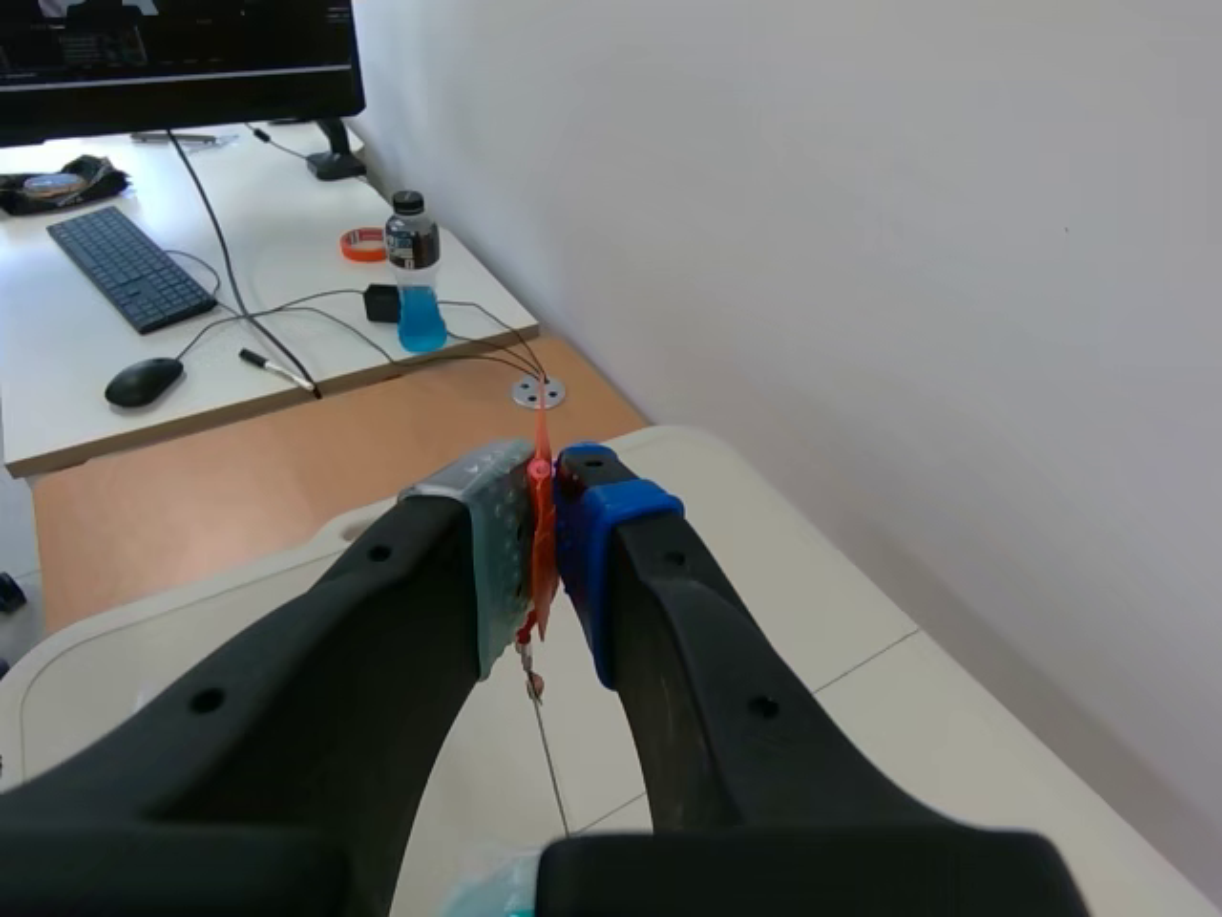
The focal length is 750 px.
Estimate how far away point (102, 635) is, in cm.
46.6
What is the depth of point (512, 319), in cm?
115.9
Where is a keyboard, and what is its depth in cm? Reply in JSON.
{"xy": [155, 295], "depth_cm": 111.1}
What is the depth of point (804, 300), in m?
0.706
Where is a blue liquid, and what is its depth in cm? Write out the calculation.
Location: (422, 329)
Edges: (422, 287), (422, 352)
Size in the image = 352 - 287 = 65 px
True size ≈ 9.3 cm
Distance from the camera = focal length * true size / size in the image = 750 * 9.3 / 65 = 107.3 cm
